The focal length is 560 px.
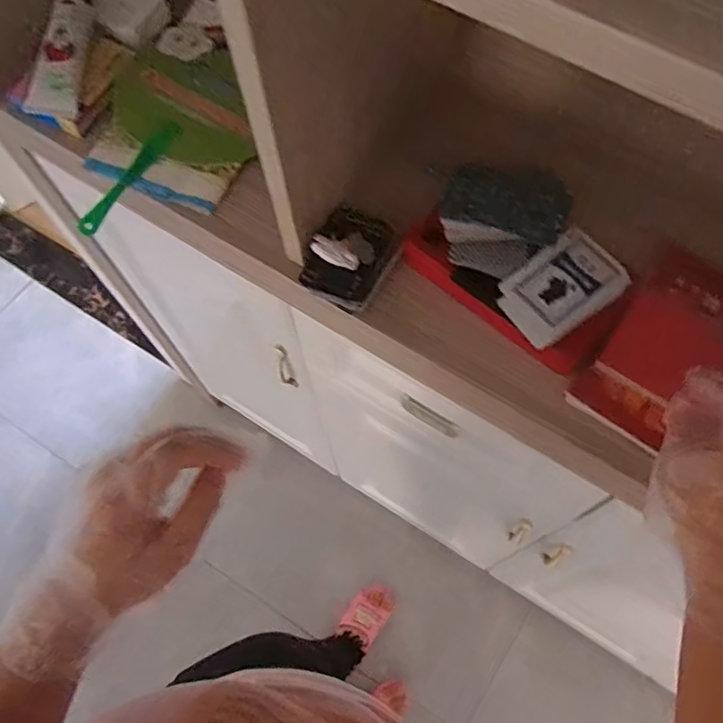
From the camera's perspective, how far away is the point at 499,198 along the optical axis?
49.8cm

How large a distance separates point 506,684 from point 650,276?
100.5 centimetres

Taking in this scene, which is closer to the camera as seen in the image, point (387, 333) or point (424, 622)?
point (387, 333)

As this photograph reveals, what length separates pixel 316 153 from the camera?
51.0cm

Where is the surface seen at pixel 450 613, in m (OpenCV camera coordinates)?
(0.216, 0.608, 1.292)

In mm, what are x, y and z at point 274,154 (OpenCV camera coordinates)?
(-65, -157, 461)

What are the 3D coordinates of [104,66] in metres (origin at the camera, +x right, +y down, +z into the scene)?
(-0.274, -0.314, 0.670)

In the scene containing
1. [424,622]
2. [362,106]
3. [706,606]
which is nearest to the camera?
[706,606]

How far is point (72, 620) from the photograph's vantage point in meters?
0.31

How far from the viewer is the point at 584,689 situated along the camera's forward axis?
1.05 meters

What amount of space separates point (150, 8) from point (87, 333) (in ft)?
3.76

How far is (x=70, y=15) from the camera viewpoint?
2.186 ft

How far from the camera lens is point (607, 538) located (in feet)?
3.16

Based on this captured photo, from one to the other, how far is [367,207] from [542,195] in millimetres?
177

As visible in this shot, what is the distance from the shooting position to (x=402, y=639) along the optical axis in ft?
4.26

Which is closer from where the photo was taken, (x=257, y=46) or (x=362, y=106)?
(x=257, y=46)

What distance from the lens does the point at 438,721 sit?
46.64 inches

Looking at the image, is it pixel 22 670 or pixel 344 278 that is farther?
pixel 344 278

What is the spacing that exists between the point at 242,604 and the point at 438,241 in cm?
117.7

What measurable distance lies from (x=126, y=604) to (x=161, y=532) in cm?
4.5

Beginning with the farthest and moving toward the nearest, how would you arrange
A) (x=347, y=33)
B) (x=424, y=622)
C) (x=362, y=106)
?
(x=424, y=622) > (x=362, y=106) > (x=347, y=33)

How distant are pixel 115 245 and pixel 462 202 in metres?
0.77

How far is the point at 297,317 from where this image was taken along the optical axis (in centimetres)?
121.7
